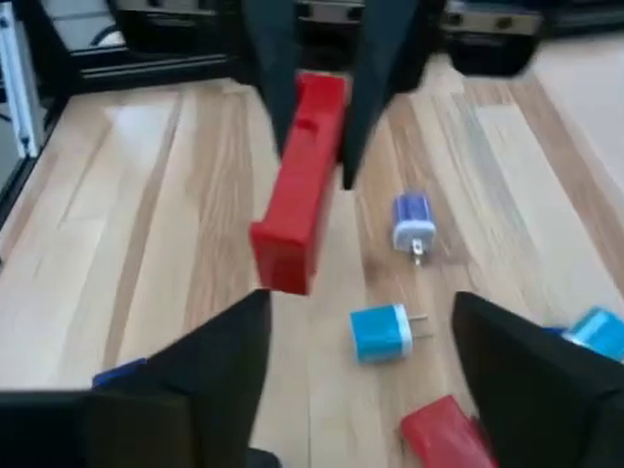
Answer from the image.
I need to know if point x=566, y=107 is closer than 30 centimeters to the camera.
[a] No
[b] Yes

[a]

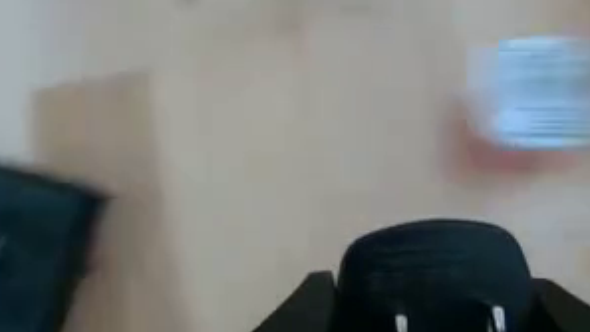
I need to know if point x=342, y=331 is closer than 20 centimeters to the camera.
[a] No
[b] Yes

[b]

